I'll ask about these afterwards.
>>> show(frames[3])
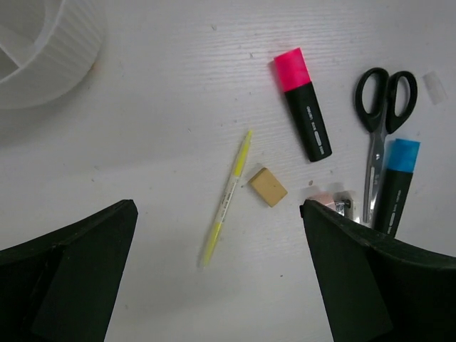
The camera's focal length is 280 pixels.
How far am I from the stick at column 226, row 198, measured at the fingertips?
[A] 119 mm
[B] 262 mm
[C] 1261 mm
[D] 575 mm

[A]

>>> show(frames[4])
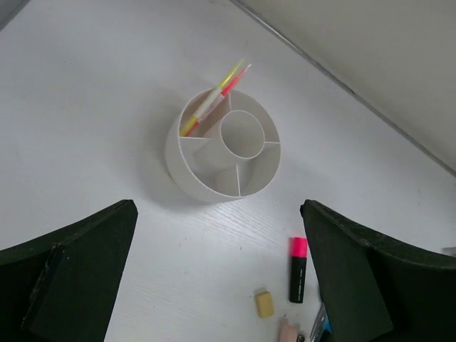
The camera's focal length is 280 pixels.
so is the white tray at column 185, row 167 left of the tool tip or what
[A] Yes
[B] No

[A]

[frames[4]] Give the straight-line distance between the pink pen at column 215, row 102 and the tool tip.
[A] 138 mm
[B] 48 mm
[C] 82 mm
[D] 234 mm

[D]

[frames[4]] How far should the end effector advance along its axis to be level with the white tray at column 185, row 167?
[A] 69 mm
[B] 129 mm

[B]

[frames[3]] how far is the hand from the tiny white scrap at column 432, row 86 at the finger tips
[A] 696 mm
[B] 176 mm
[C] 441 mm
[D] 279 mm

[D]

